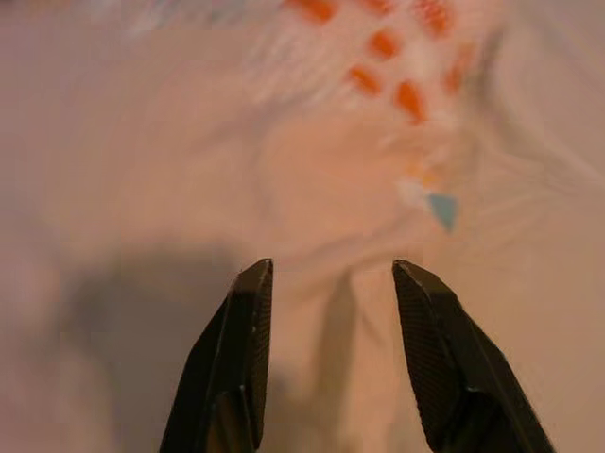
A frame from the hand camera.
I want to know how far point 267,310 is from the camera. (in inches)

4.1 inches.

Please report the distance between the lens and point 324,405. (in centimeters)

15.4 centimeters.

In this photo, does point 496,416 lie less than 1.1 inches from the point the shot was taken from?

No.

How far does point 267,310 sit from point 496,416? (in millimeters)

57 millimeters.

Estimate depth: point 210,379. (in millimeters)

71 millimeters.

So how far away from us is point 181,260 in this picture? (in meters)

0.146 meters.

